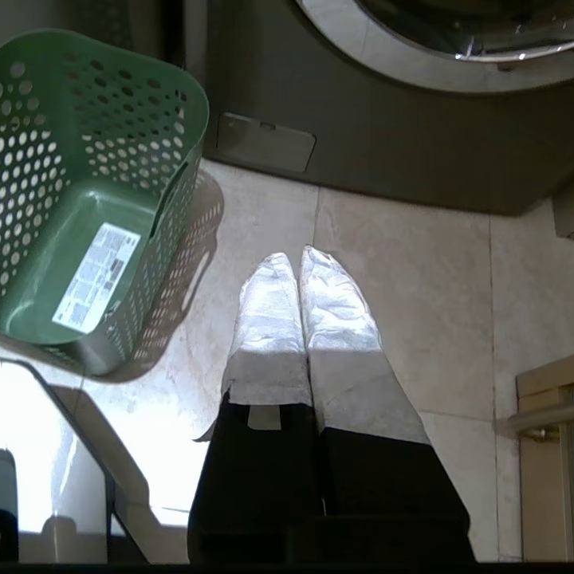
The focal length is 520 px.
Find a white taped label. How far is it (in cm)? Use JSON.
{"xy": [82, 305], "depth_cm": 85.3}
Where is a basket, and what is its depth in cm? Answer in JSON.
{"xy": [25, 229], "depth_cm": 81.7}
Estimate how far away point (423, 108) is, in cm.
74.7
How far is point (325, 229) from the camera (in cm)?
96.2
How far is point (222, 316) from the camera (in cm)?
87.5
